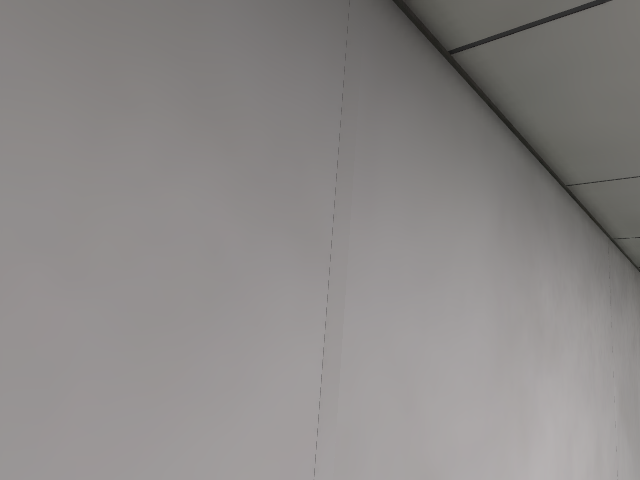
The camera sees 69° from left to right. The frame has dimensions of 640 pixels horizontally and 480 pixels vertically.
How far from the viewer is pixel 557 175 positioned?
98.3 cm

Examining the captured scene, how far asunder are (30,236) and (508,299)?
0.663 meters

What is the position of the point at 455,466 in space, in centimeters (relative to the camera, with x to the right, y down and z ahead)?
(15.8, 26.4, 54.4)

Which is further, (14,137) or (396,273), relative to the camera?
(396,273)

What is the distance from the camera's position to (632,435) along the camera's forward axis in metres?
1.564

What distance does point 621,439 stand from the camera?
55.04 inches

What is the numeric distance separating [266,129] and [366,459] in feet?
0.966

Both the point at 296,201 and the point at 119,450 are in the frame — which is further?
the point at 296,201

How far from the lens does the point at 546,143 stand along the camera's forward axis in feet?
2.735

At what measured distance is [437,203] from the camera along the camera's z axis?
55.2cm

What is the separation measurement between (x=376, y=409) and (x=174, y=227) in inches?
10.27

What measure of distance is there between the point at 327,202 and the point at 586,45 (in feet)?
1.335

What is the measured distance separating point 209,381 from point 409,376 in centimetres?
25.1

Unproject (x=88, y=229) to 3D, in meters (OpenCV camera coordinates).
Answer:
(-0.119, -0.005, 0.241)

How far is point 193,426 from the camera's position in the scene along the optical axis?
281mm

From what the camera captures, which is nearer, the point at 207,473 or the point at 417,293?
the point at 207,473

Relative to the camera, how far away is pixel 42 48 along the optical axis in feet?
0.752

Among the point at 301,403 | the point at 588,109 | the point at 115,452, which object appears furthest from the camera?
the point at 588,109

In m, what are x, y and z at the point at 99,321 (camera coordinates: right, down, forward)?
(-0.114, 0.042, 0.242)

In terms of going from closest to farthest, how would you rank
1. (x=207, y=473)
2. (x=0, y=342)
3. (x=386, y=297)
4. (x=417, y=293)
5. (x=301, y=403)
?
(x=0, y=342) < (x=207, y=473) < (x=301, y=403) < (x=386, y=297) < (x=417, y=293)

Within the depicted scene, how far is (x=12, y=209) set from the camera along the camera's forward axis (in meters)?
0.215

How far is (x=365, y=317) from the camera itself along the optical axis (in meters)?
0.424

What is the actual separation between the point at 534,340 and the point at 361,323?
20.47 inches
